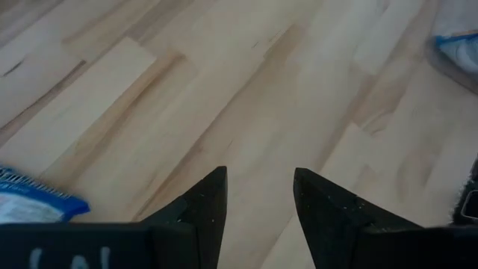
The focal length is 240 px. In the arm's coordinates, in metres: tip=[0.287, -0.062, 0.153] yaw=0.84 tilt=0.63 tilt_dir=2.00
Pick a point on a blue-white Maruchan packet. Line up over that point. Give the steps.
Blue-white Maruchan packet: pixel (33, 202)
Going straight down, the gripper lands at: (208, 187)
Error right in the picture ≈ -0.150 m
Error up in the picture ≈ -0.014 m
Picture right, in the arm's axes = (cos(yaw), sin(yaw)) = (cos(0.84), sin(0.84)) = (0.667, 0.745)
Picture up, in the arm's axes = (-sin(yaw), cos(yaw)) = (-0.745, 0.667)
Move = error right * picture right + error up * picture up = -0.150 * (0.667, 0.745) + (-0.014) * (-0.745, 0.667) = (-0.090, -0.121) m
Target = tip + move = (0.287, -0.062) + (-0.090, -0.121) = (0.197, -0.183) m
Length of the move = sqrt((-0.090)^2 + (-0.121)^2) = 0.151 m
Lined up before moving (within 0.02 m)? 0.151 >= 0.02, so no
